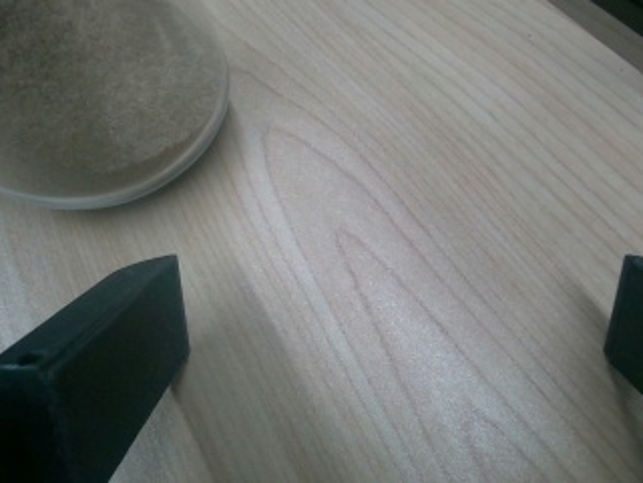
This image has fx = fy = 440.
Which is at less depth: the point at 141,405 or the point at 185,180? the point at 141,405
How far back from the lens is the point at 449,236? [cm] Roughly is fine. 14 cm
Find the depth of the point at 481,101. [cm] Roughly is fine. 17 cm
